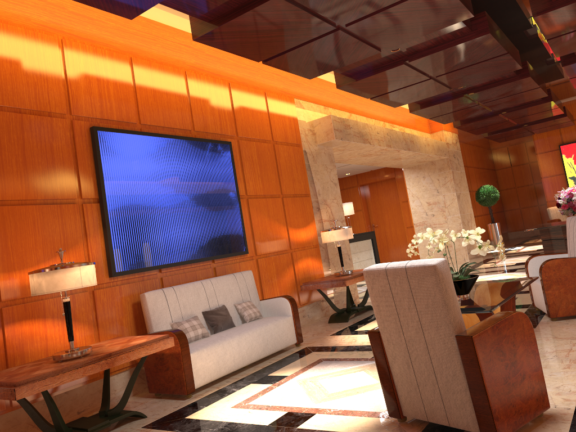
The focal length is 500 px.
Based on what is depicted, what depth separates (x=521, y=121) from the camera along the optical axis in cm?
1279

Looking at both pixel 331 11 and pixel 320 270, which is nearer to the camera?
pixel 331 11

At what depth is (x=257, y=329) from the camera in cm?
513

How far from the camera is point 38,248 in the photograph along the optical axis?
4.18 m

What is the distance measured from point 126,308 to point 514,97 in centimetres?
839

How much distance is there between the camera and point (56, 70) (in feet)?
15.2

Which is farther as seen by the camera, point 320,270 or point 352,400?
point 320,270

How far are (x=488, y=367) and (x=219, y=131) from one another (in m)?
4.61

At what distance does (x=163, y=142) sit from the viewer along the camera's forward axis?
5473mm

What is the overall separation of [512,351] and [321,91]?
6.81 meters

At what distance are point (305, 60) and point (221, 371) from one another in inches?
141

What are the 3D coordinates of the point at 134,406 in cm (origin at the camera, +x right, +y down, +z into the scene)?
(-133, 182, 431)

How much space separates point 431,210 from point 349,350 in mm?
9140

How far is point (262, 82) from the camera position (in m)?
7.41

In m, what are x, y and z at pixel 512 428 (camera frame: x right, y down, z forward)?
(1.13, 1.17, 2.51)

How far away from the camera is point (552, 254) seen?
5.45 meters

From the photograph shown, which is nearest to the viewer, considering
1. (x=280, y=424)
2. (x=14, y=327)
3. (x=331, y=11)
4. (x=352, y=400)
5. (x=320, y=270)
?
(x=280, y=424)

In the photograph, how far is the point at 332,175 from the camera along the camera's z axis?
28.4 ft

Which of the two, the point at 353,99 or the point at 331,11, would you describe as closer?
the point at 331,11

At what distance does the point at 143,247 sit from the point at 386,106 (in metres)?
7.68

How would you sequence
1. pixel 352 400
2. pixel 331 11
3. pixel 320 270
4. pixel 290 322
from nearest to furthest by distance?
pixel 352 400, pixel 331 11, pixel 290 322, pixel 320 270

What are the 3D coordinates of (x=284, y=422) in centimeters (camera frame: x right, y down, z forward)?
(-2, 151, 333)

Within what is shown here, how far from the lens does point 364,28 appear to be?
530 centimetres
